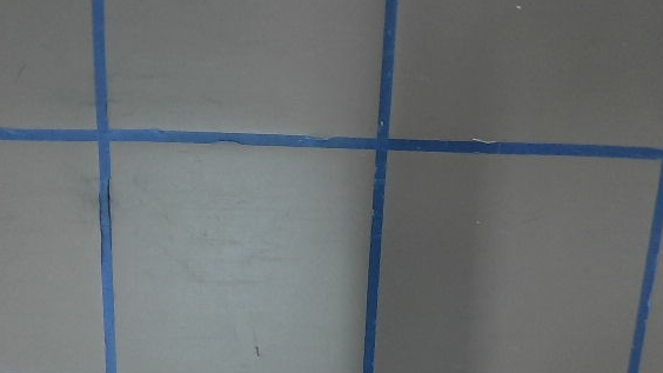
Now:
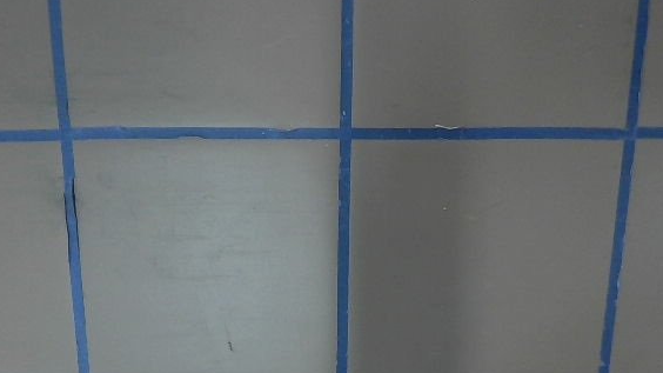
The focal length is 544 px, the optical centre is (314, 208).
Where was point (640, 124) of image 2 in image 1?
out of view
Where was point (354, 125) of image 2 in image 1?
[391, 136]
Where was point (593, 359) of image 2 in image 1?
out of view
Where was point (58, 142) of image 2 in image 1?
[95, 143]
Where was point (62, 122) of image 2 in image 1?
[101, 123]
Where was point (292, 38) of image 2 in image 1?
[333, 47]
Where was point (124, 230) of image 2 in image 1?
[157, 232]
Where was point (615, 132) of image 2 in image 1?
[654, 152]
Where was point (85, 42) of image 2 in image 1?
[126, 45]
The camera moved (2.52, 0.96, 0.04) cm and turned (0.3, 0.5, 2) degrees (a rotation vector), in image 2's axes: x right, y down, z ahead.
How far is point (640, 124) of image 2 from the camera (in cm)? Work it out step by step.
In image 1: out of view, so can't triangulate
Estimated depth ≈ 46.0 cm
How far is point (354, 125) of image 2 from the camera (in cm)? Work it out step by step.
In image 1: (391, 136)
Lens distortion: small
Corrected for the turn = (391, 136) rotated by (-0.3, -0.5, -2) degrees = (384, 136)
Disparity in x = 384 − 354 = 30 px
Pixels from centre = 384 − 314 = 70 px
Depth = (focal length × move right − pixels from centre × move ahead) / disparity = (544 × 2.52 − 70 × 0.04) / 30 = (1370.88 − 2.8) / 30 = 1368.08 / 30 = 45.6 cm
